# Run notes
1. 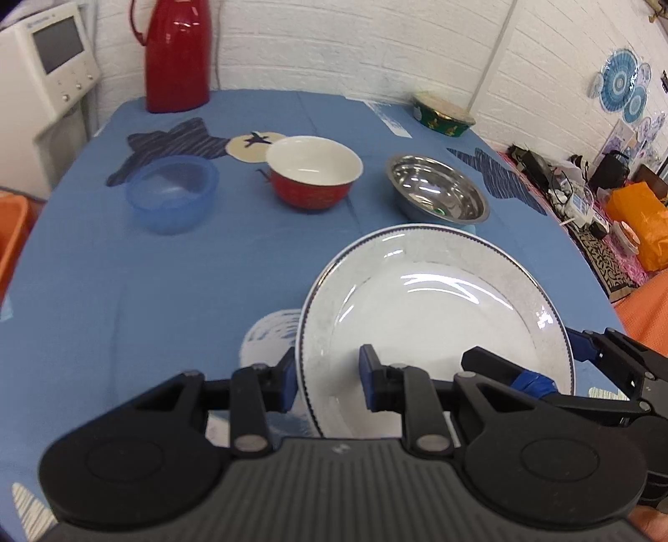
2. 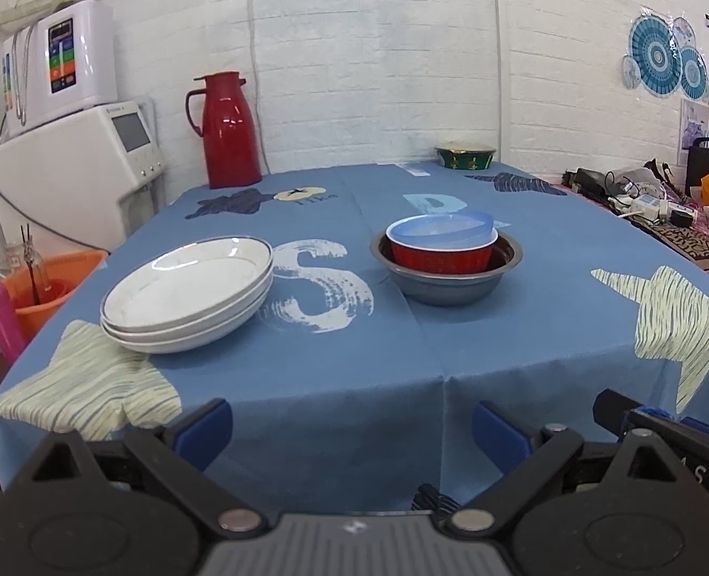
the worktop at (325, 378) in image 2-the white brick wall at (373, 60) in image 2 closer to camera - the worktop
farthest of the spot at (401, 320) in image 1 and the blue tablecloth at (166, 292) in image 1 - the blue tablecloth at (166, 292) in image 1
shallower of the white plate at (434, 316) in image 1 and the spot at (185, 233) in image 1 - the white plate at (434, 316) in image 1
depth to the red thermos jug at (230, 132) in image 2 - 0.871 meters
